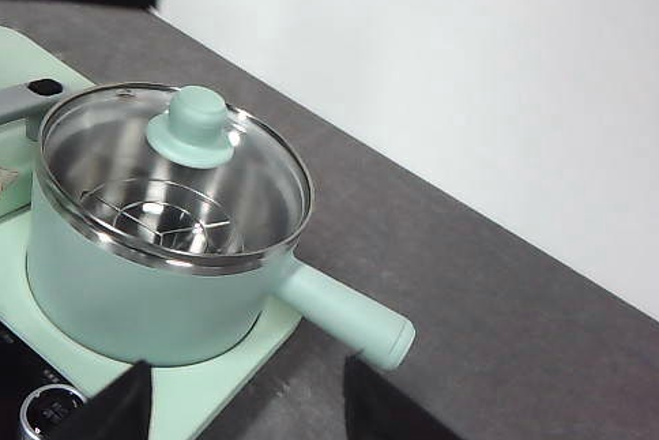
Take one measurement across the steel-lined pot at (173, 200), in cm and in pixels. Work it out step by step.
Real size ~ 14.6 cm
Opposite edges: (219, 352), (222, 99)
Size in pixels = sqrt((222 - 219)**2 + (352 - 99)**2) = 253 px
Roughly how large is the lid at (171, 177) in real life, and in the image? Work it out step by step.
Real size ~ 15.4 cm
Opposite edges: (37, 167), (312, 189)
Size in pixels = sqrt((312 - 37)**2 + (189 - 167)**2) = 276 px
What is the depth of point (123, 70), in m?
0.702
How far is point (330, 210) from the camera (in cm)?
61.6
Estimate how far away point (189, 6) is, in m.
0.804
